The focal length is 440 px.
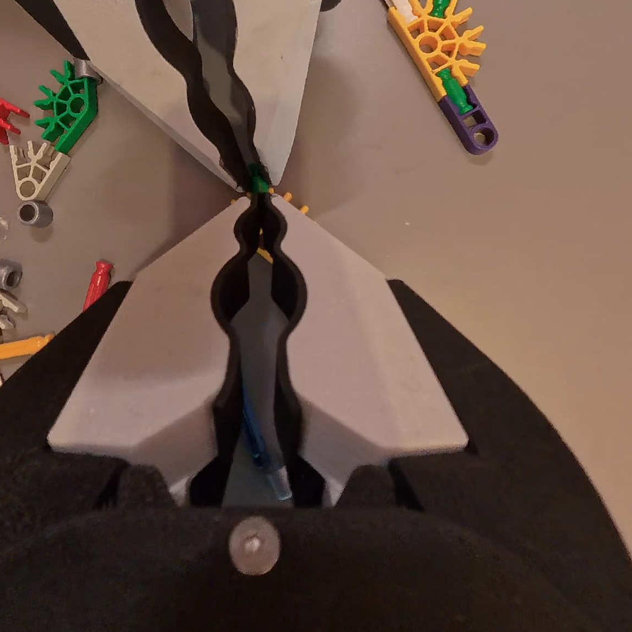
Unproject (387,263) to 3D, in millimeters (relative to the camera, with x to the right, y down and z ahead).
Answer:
(24, -21, 160)

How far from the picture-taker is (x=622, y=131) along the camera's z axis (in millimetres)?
156

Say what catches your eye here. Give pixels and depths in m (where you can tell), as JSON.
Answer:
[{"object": "green rod", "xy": [256, 176], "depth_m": 0.148}, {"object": "yellow fan-shaped connector", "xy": [304, 210]}]

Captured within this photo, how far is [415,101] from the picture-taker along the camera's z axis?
0.155 metres

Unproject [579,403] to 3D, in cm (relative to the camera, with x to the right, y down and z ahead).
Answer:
(8.4, 2.5, 16.5)

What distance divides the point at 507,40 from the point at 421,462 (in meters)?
0.155

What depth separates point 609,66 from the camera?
15.4 centimetres

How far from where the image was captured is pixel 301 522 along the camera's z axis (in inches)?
2.23

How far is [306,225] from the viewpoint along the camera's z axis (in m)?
0.113

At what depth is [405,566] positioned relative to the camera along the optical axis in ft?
0.181

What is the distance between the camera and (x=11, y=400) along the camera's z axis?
0.067 m

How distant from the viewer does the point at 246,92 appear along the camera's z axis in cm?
11.1

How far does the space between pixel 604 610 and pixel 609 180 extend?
14.3 cm
